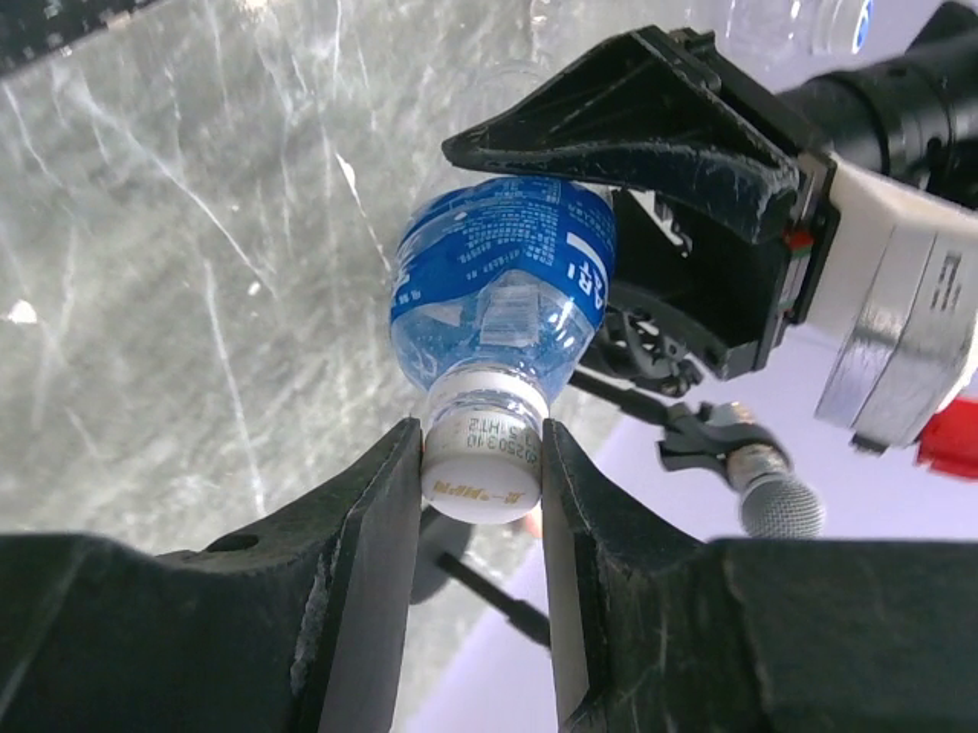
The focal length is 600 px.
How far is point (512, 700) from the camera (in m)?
0.716
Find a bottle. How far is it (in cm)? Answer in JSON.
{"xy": [508, 255], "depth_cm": 17.7}
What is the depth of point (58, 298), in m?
0.258
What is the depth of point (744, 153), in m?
0.168
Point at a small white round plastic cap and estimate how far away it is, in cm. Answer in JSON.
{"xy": [480, 464], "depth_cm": 13.6}
